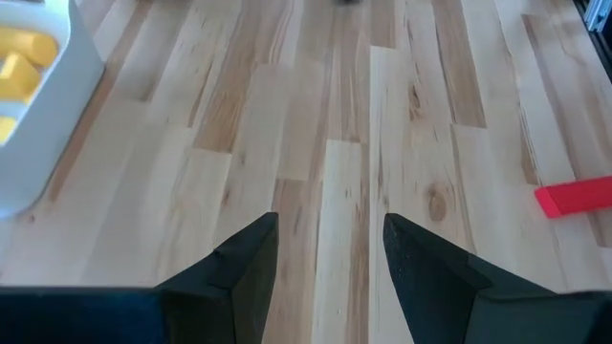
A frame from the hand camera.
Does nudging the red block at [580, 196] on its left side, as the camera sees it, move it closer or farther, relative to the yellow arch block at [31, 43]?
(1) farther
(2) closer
1
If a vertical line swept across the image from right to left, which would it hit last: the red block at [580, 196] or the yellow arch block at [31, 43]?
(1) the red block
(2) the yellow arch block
2
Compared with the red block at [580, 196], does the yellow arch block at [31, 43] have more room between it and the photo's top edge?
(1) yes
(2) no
2
